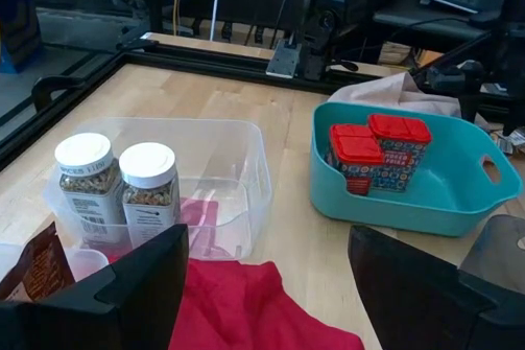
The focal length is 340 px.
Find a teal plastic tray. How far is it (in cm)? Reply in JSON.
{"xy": [450, 197], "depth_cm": 42.2}
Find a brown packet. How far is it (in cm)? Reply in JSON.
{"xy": [40, 276], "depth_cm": 20.7}
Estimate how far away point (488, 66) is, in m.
0.445
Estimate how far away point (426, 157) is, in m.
0.453
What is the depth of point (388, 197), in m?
0.422
